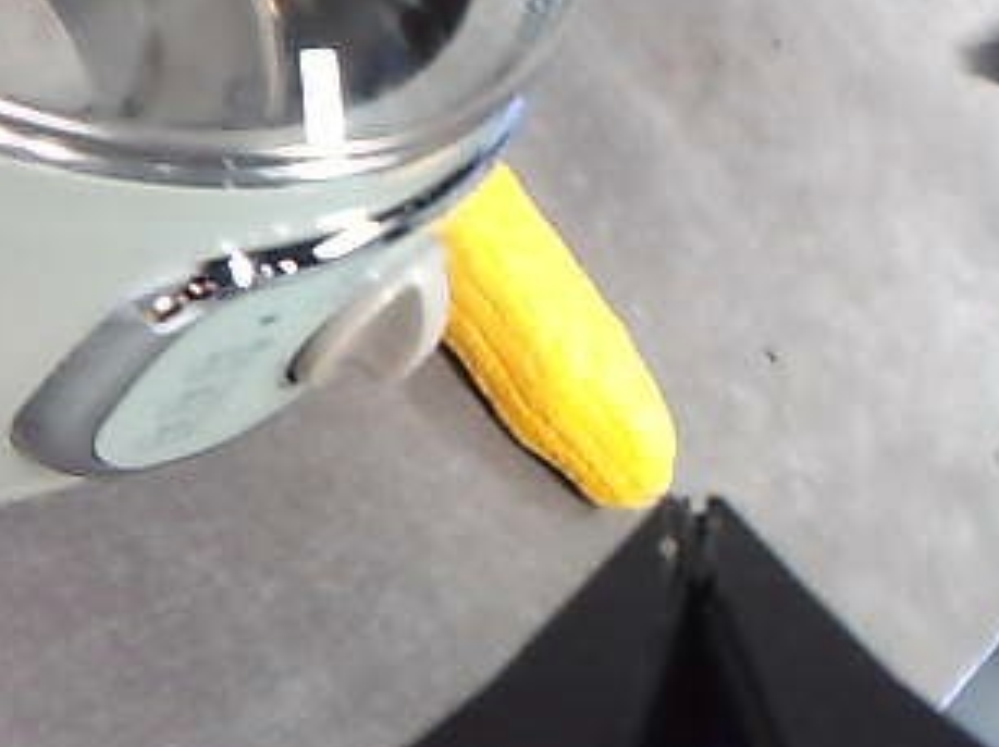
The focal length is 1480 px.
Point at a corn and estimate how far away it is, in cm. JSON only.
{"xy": [540, 337], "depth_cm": 41.5}
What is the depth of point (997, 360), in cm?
63.6
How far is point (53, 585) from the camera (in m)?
0.313
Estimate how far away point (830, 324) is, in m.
0.567
